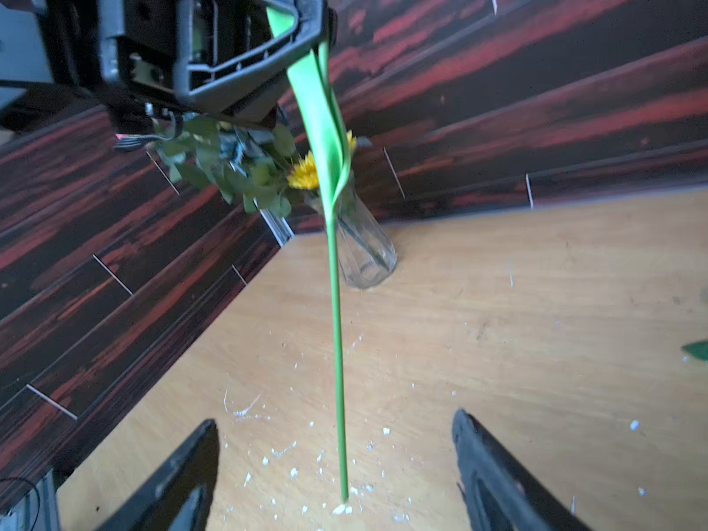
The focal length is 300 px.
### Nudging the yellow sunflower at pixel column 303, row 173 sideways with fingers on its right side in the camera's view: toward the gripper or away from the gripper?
away from the gripper

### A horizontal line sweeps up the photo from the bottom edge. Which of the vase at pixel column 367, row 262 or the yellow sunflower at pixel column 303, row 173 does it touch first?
the vase

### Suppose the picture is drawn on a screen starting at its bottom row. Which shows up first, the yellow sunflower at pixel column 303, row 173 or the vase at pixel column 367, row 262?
the vase

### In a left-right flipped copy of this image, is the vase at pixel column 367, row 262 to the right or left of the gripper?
left

